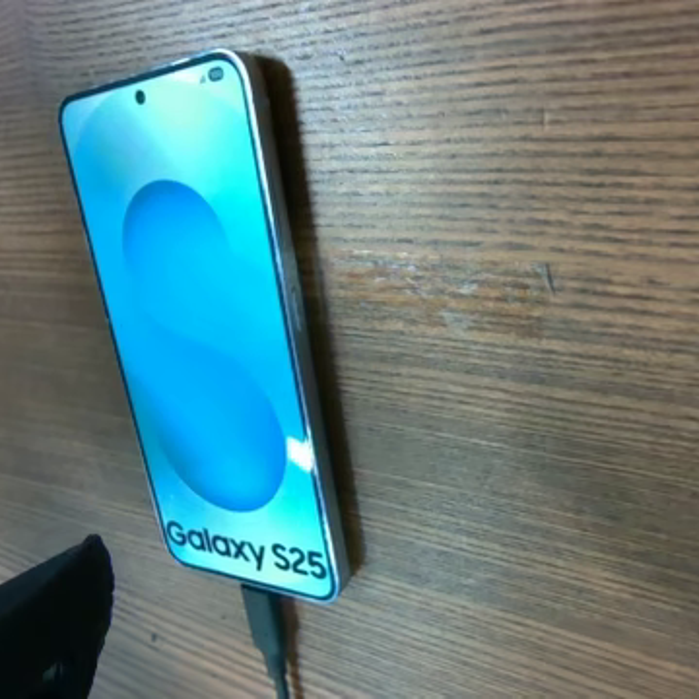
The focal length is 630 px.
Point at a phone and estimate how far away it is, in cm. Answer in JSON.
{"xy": [208, 319], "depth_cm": 16.4}
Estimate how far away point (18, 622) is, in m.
0.073
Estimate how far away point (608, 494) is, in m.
0.141
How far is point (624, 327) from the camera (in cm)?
12.9
